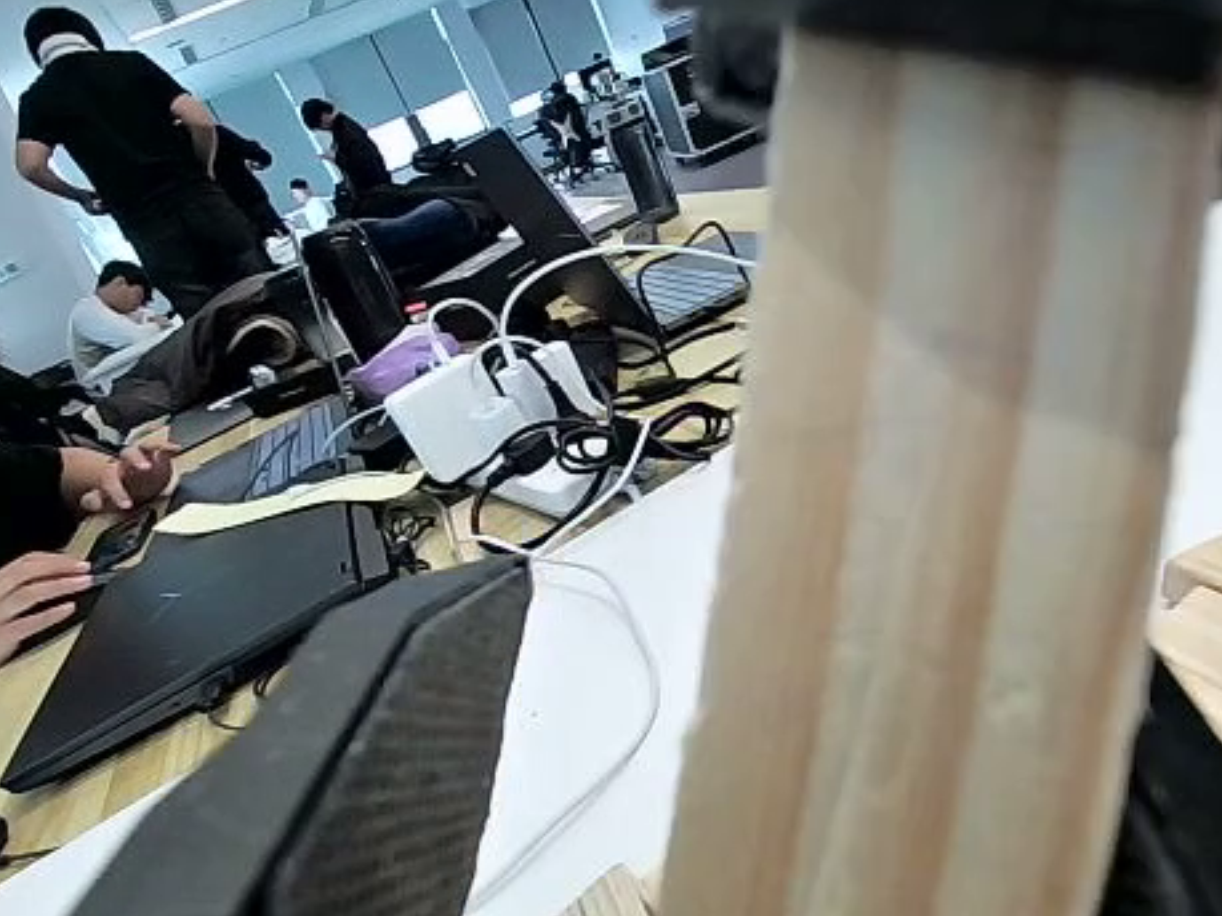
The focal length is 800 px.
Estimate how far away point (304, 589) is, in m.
0.559
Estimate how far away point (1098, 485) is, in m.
0.052
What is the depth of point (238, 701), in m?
0.507
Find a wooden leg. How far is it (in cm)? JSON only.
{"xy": [903, 784], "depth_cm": 5.3}
